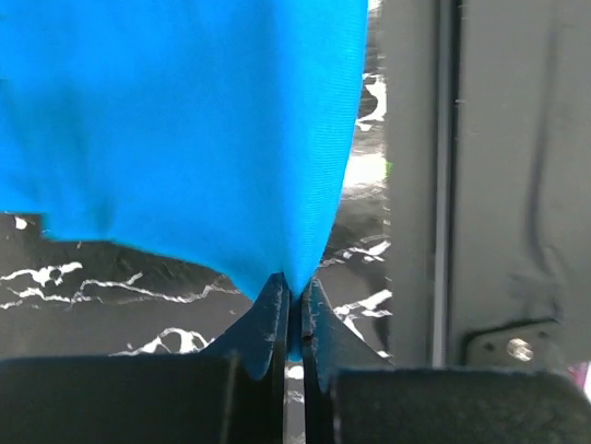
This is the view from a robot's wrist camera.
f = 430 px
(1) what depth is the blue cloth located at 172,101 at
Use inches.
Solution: Roughly 7.9 in
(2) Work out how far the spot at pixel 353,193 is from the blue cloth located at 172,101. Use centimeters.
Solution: Roughly 10.7 cm
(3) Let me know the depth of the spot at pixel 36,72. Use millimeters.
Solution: Roughly 199 mm
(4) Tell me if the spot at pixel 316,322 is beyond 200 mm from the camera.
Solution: No
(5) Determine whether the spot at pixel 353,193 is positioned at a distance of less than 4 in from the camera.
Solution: No
